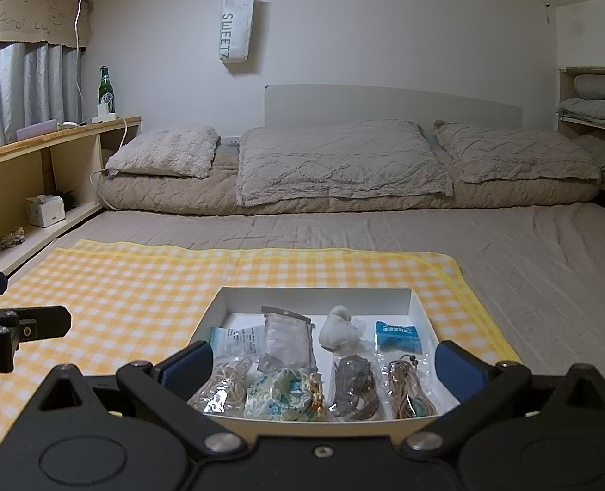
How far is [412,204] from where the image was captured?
105.8 cm

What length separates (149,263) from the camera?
74.6 cm

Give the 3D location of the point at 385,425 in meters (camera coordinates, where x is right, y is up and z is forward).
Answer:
(0.076, -0.169, 0.285)

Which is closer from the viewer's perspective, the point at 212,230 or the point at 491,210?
the point at 212,230

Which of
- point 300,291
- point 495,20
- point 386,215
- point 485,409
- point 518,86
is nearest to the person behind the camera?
point 485,409

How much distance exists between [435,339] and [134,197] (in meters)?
1.020

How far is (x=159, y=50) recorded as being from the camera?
1215 millimetres

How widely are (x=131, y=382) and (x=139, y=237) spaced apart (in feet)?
2.971

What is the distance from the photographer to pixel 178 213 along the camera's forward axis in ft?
3.477

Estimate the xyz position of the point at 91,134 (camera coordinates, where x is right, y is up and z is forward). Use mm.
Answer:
(-733, 383, 981)

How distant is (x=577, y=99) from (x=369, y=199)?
45.61 inches

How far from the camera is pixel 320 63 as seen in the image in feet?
4.112

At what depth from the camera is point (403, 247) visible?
80.2 centimetres

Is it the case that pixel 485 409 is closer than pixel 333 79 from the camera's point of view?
Yes

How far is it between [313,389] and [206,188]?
855 millimetres

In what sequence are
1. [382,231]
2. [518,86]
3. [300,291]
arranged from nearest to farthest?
[300,291]
[382,231]
[518,86]

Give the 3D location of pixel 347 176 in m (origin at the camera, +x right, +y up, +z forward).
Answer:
(0.139, 0.219, 1.070)

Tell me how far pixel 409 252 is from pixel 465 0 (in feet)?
4.047

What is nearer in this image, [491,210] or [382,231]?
[382,231]

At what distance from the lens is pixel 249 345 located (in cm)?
46.1

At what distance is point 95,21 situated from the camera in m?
1.130

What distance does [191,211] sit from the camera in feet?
3.455

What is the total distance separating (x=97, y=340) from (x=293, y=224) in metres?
0.625
